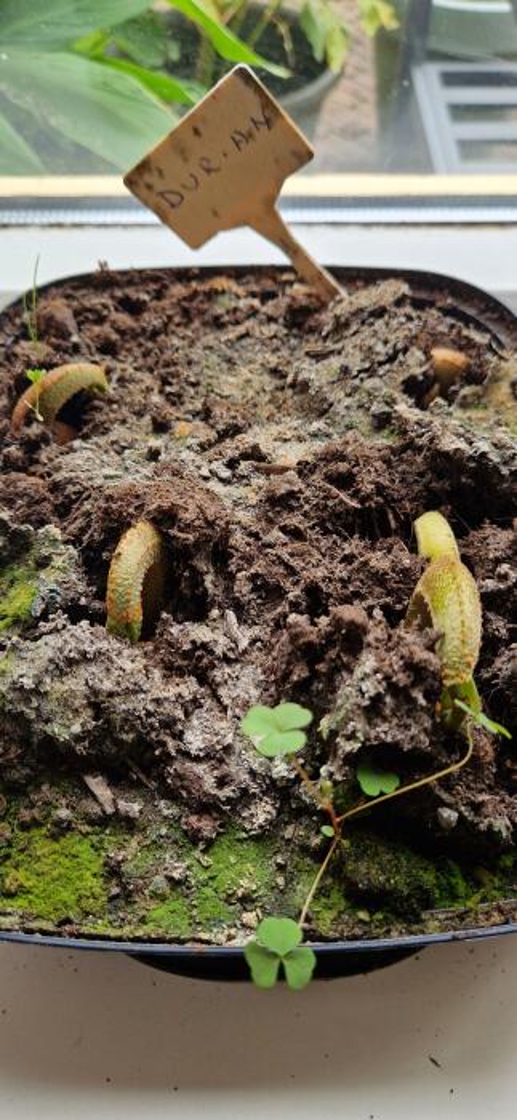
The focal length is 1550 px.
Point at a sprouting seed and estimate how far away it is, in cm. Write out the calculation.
Pixel: (136, 581)
Edges: (127, 639), (146, 522)
Size in pixels = √((146 − 127)² + (639 − 522)²) = 119 px
Actual size ≈ 3.2 cm
Depth = focal length × actual size / size in pixels = 1550 × 3.2 / 119 = 41.7 cm
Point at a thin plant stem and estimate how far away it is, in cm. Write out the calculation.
Pixel: (367, 807)
Edges: (298, 922), (471, 732)
Size in pixels = √((471 − 298)² + (922 − 732)²) = 257 px
Actual size ≈ 6.3 cm
Depth = focal length × actual size / size in pixels = 1550 × 6.3 / 257 = 38.0 cm
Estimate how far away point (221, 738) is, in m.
0.410
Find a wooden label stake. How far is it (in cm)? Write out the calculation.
Pixel: (229, 172)
Edges: (189, 112), (325, 300)
Size in pixels = √((325 − 189)² + (300 − 112)²) = 232 px
Actual size ≈ 7.5 cm
Depth = focal length × actual size / size in pixels = 1550 × 7.5 / 232 = 50.1 cm
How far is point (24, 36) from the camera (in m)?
0.614
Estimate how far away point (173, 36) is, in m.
0.647
